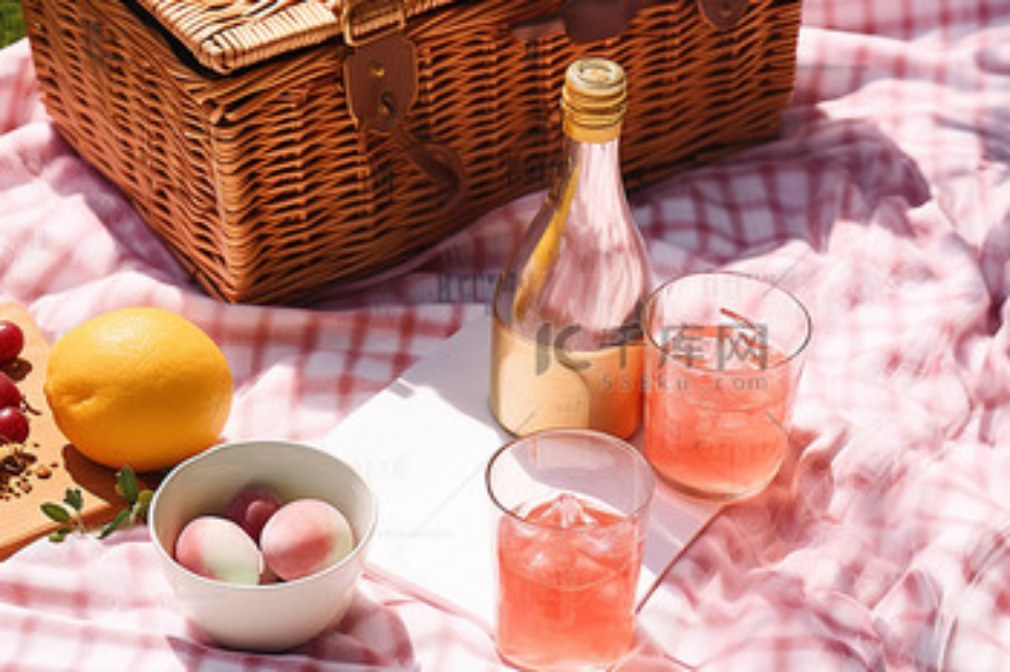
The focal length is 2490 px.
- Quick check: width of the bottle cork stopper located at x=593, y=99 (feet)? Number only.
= 0.1
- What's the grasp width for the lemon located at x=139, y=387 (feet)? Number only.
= 0.3
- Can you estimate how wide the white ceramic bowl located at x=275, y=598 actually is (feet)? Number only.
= 0.3
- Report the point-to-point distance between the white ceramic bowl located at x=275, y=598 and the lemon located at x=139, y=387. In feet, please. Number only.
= 0.5
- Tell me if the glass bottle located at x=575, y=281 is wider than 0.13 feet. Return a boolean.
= True
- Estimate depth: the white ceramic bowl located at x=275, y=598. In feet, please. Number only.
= 3.9
